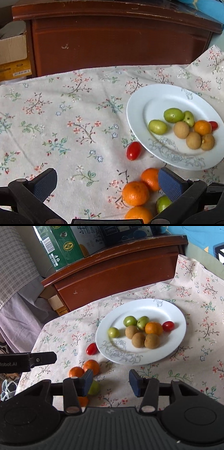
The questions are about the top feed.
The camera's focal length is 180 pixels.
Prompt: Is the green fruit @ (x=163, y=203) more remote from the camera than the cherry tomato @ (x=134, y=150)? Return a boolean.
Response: False

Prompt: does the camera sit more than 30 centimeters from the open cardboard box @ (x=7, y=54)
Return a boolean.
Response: True

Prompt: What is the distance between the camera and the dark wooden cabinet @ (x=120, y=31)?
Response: 35.1 centimeters

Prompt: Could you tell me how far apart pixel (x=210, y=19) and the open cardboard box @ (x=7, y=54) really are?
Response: 54.3 centimeters

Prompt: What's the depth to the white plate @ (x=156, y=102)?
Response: 35.2 centimeters

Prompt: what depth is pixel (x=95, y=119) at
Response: 30.5 centimeters

